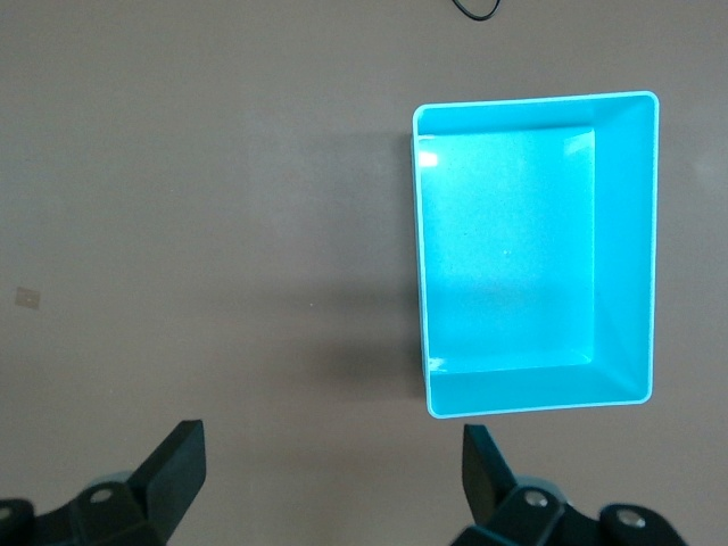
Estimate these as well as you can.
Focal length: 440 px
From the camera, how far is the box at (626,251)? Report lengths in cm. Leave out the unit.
49.8
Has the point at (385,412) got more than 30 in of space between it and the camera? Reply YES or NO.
NO
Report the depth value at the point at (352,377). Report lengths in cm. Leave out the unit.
56.3
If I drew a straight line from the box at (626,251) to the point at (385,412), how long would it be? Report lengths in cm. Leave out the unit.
34.8
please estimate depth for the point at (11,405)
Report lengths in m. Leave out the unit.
0.562
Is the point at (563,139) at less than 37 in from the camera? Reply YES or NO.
YES
